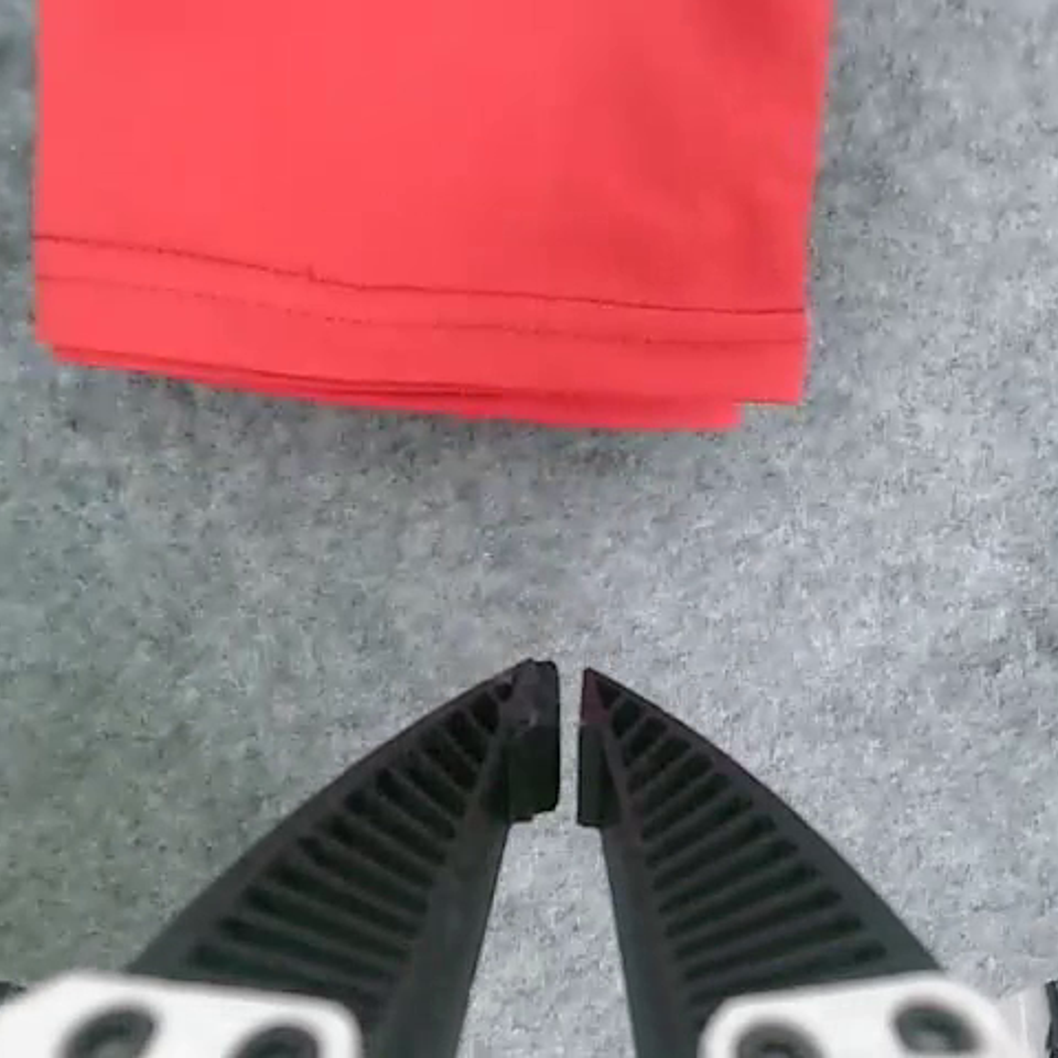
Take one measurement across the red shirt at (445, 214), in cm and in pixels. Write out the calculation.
Physical size: about 13.9 cm
Edge pixels: (34, 214), (807, 214)
Size in pixels = 807 - 34 = 773 px
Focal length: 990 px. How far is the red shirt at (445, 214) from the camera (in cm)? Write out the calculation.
Depth = focal length * physical size / size in pixels = 990 * 13.9 / 773 = 17.8 cm
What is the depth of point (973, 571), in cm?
25.9
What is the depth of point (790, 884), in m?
0.092
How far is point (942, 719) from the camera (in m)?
0.263
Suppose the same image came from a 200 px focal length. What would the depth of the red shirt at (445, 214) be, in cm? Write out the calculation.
Depth = focal length * physical size / size in pixels = 200 * 13.9 / 773 = 3.6 cm
